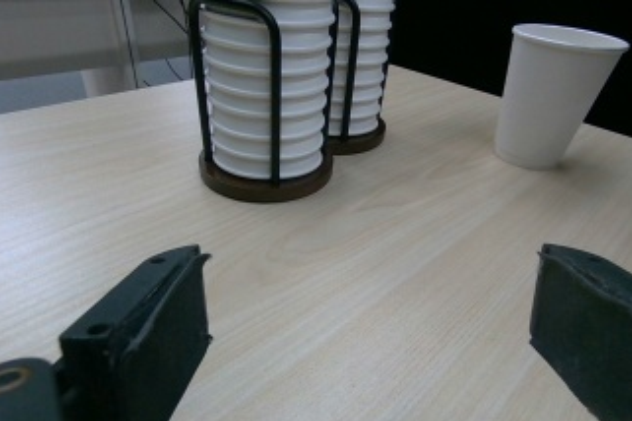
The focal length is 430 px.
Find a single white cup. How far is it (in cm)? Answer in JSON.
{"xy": [554, 93], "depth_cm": 34.3}
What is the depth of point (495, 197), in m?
0.343
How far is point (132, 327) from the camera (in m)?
0.071
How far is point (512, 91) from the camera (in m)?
0.366
